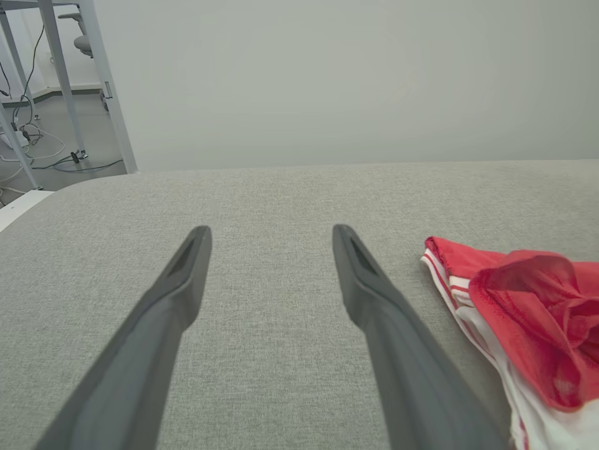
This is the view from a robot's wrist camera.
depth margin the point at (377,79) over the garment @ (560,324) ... 43.7 centimeters.
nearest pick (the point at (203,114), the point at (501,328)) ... The point at (501,328).
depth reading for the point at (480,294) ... 21.9 centimeters.
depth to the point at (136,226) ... 32.7 centimeters.
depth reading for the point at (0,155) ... 145.0 centimeters.
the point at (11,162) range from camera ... 135.5 centimeters.
